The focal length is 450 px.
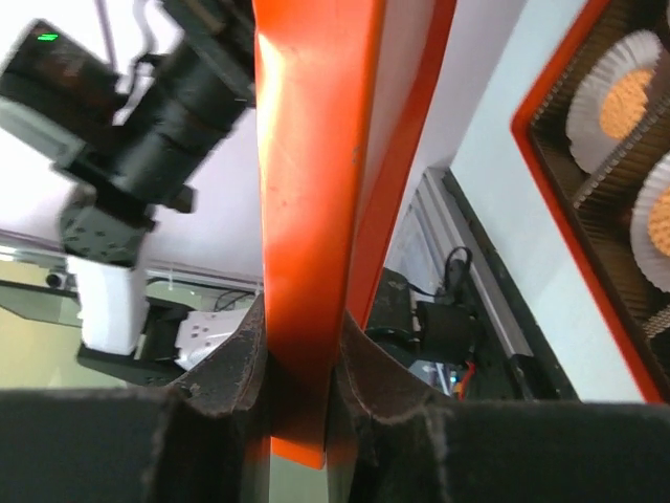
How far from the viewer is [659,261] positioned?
27.3cm

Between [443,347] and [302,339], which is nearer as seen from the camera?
[302,339]

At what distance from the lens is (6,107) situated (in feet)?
0.785

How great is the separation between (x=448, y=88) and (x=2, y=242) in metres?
0.762

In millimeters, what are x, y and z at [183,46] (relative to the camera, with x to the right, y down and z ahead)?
(-85, -115, 247)

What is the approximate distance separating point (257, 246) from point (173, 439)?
759 mm

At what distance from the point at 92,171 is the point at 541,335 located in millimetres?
377

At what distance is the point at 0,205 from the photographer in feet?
2.302

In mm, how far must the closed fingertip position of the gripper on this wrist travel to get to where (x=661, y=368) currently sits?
196

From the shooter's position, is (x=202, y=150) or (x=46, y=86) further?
(x=202, y=150)

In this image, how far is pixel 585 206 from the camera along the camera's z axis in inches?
12.05

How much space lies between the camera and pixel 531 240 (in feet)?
1.402

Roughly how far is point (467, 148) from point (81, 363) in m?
0.527

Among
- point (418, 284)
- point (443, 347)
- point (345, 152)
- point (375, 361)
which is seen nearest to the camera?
point (345, 152)

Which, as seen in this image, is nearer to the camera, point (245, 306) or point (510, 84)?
point (510, 84)

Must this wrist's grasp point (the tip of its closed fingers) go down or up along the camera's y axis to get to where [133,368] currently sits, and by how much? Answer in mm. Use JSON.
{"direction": "down", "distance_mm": 109}

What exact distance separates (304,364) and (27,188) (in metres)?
0.769

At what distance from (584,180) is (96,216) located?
337 mm

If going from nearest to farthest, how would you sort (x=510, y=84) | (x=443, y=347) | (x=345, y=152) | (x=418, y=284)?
(x=345, y=152) → (x=443, y=347) → (x=510, y=84) → (x=418, y=284)

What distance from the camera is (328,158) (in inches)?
2.54

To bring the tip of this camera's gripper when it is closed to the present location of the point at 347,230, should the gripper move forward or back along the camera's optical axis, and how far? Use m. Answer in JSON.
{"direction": "back", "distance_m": 0.075}

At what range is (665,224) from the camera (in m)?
0.272

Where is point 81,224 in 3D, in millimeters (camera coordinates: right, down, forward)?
(-177, -19, 303)

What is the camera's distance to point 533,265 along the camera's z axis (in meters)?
0.417

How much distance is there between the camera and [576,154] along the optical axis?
338 mm

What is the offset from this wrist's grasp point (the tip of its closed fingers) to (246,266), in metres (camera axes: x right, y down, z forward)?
(-0.151, 0.011, 0.669)

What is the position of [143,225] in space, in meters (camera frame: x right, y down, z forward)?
(-0.136, -0.018, 0.312)
